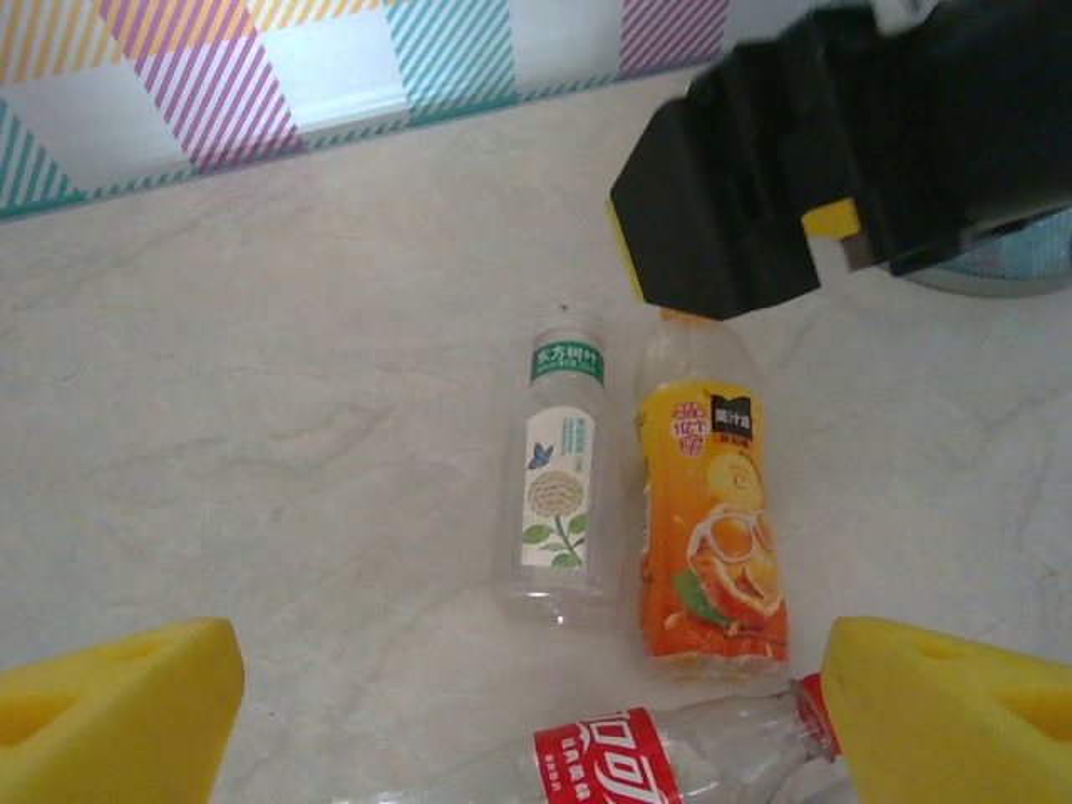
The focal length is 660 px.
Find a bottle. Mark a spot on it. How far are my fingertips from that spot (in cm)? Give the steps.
Where the fingertips would meet: pixel (532, 653), depth: about 9.3 cm
Bottle: pixel (560, 551), depth: about 27.7 cm
Ahead = object depth - fingertip depth = 27.7 - 9.3 = 18.4 cm
Right of the fingertips: about 1.3 cm
Down from the fingertips: about 2.7 cm
Total distance = sqrt(ahead^2 + right^2 + down^2) = sqrt(18.4^2 + 1.3^2 + 2.7^2) = 18.6 cm
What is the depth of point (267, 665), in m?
0.317
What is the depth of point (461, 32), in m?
0.478
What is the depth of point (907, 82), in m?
0.153
